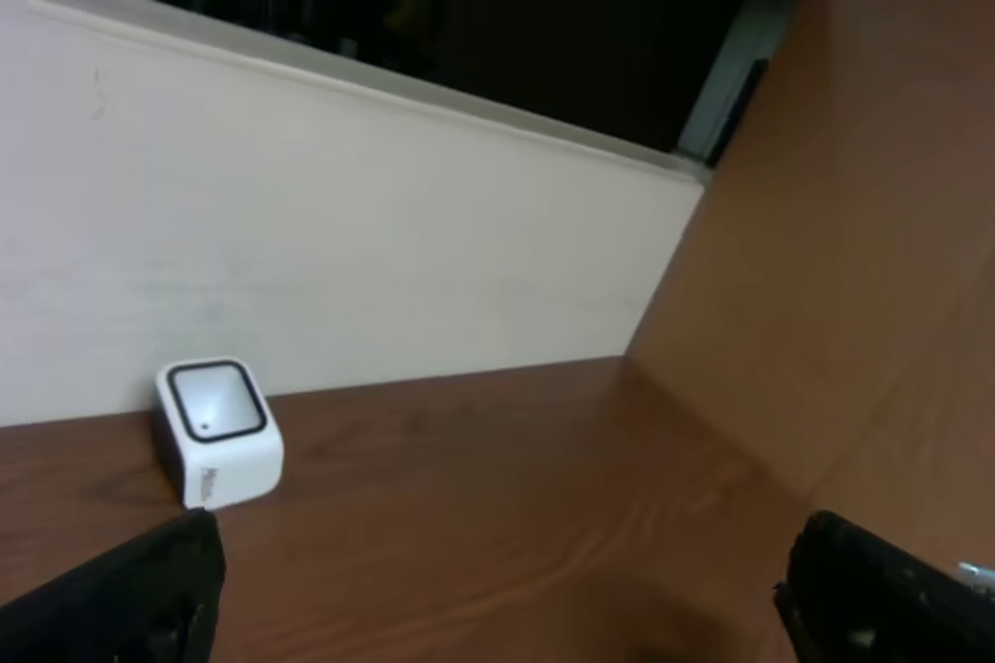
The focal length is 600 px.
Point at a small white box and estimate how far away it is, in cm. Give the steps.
Position in the image: (218, 439)
Edges: (196, 361), (235, 502)
Size in the image = √((235 - 196)² + (502 - 361)²) = 146 px
Actual size ≈ 13.2 cm
Distance from the camera = focal length · actual size / size in the image = 600 · 13.2 / 146 = 54.2 cm
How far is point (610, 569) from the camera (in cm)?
64.3
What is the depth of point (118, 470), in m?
0.524
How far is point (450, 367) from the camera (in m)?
0.857
